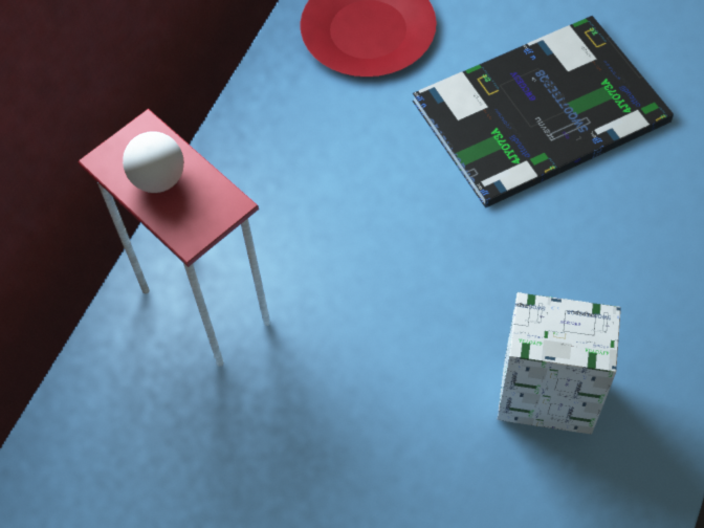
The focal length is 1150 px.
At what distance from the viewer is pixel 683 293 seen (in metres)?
1.21

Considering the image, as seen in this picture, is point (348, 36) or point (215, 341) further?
point (348, 36)

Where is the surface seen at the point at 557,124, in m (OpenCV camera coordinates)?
(0.236, -0.160, 1.310)

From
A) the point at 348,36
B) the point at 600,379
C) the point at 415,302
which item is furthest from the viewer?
the point at 348,36

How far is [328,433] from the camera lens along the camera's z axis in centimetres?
115.0

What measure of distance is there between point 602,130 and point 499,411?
14.66 inches

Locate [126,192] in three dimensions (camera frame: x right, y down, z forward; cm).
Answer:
(-20.0, -6.4, 101.7)

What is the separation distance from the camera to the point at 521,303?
3.432ft

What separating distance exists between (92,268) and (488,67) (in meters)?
0.54

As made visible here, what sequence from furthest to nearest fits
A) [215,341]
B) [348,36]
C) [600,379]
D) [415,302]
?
[348,36], [415,302], [215,341], [600,379]

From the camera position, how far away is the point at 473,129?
1.31m

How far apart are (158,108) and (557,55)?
19.41 inches

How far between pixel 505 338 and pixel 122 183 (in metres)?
0.43

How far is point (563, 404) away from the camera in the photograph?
1.09 metres

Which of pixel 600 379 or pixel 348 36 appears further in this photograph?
pixel 348 36

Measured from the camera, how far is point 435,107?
132.8 cm

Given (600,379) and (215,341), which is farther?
(215,341)

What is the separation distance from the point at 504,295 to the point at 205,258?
32.7cm

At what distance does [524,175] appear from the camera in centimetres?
127.7

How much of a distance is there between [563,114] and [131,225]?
0.56m

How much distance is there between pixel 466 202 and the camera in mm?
1280

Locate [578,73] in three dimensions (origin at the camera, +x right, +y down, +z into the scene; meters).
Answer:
(0.267, -0.224, 1.345)

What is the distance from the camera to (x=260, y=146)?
1.33 metres
